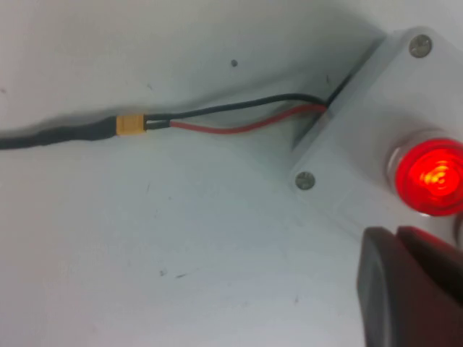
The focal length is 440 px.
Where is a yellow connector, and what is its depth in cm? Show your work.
Position in the image: (131, 125)
Opposite edges: (129, 115), (130, 134)
Apparent size = sqrt((130 - 129)**2 + (134 - 115)**2) = 19 px
Actual size ~ 1.1 cm
Depth = focal length * actual size / apparent size = 440 * 1.1 / 19 = 25.5 cm
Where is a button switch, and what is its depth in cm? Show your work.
Position in the image: (434, 176)
Opposite edges: (425, 133), (425, 213)
Apparent size = 213 - 133 = 80 px
Actual size ~ 2.6 cm
Depth = focal length * actual size / apparent size = 440 * 2.6 / 80 = 14.3 cm
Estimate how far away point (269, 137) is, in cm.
23.0
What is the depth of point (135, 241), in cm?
25.8
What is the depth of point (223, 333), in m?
0.263
